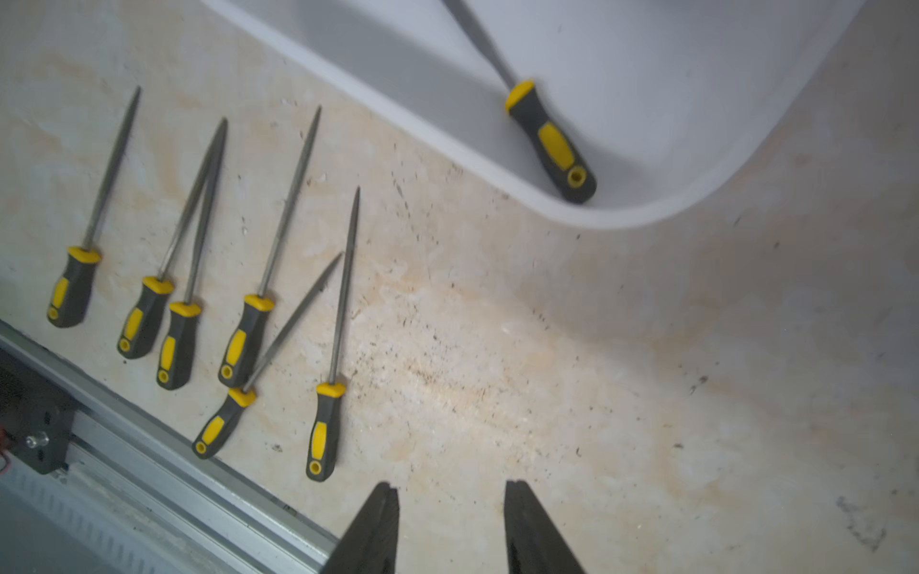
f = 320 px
1. Advance the TCP 0.2m along its approach direction: would it remain short of the white storage box at (670,73)? Return JSON.
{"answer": false}
2. Which direction and how far sideways to align the fingertips with the white storage box at (670,73) (m)? Return JSON. Use signs: + is right.
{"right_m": 0.097}
3. Estimate the vertical offset, in the gripper's own frame, from the end-effector axis to the white storage box at (670,73). In m, please. Return JSON. Positive means up.
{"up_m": 0.108}
